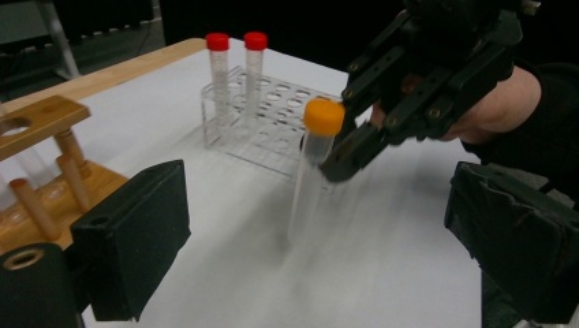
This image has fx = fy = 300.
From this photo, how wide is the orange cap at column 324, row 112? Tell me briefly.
19 millimetres or so.

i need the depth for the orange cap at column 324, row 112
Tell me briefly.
148 millimetres from the camera.

